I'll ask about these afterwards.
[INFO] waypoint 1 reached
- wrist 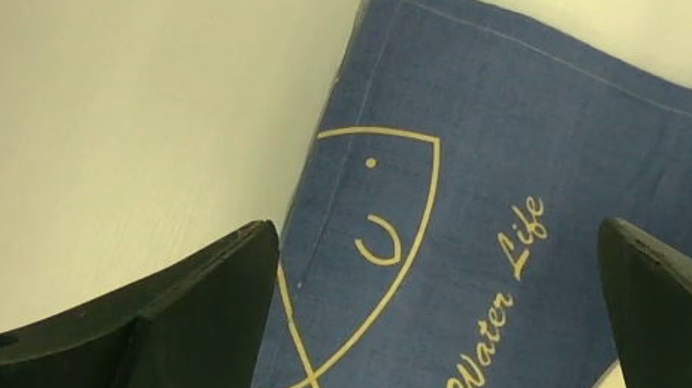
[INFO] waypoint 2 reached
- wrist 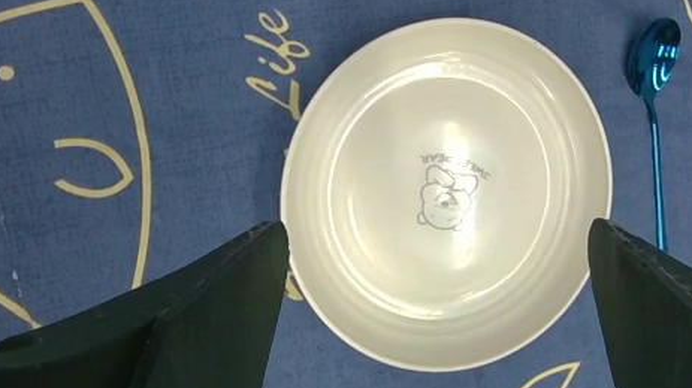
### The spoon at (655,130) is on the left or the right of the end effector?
right

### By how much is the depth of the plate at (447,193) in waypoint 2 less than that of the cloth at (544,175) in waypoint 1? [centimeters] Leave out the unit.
8

